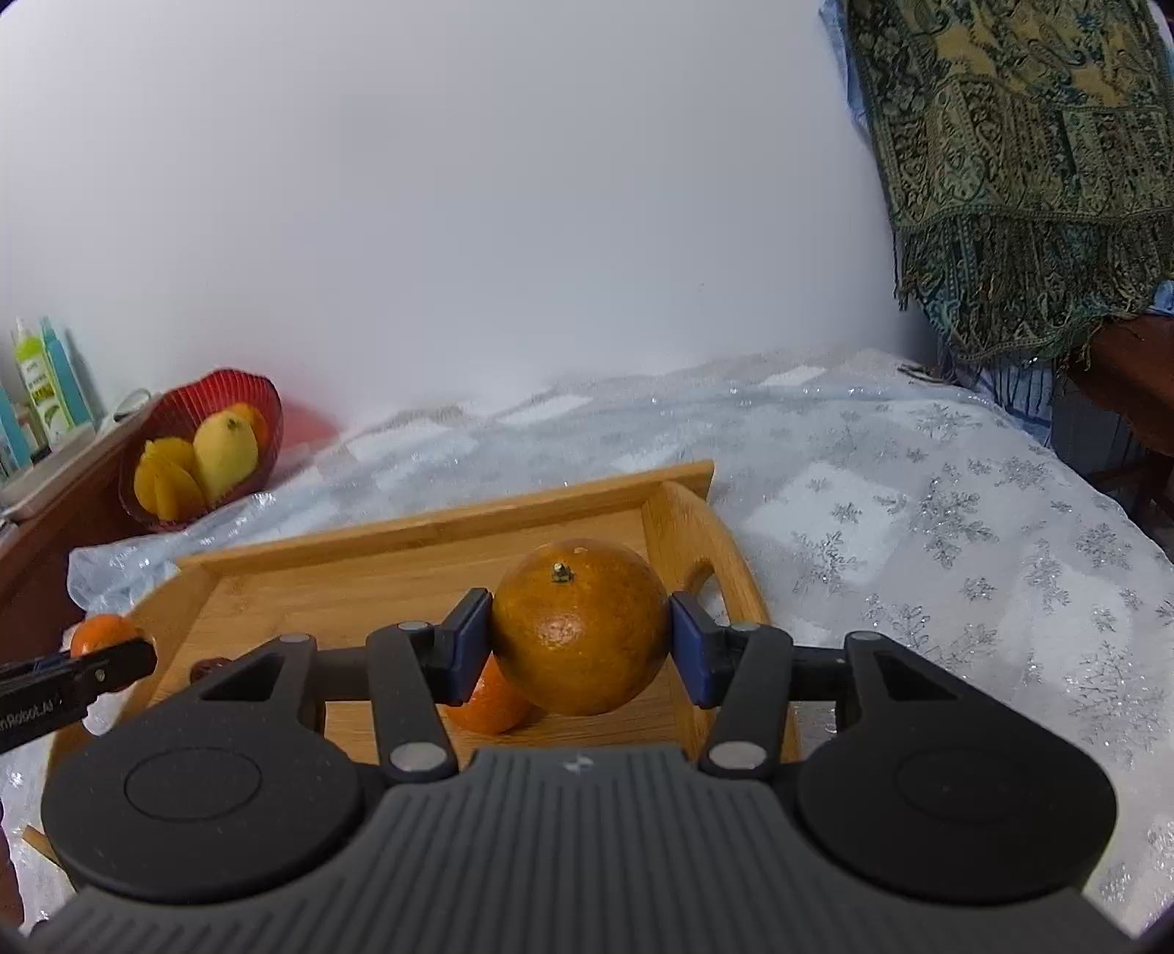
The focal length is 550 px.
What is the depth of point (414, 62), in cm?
43.5
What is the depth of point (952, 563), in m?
0.219
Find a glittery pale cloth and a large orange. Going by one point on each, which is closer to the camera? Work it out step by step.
Glittery pale cloth: pixel (882, 501), depth ≈ 27.3 cm
Large orange: pixel (580, 610), depth ≈ 11.3 cm
Comparison: 11.3 < 27.3
Closer to the camera: large orange
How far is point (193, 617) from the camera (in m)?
0.290
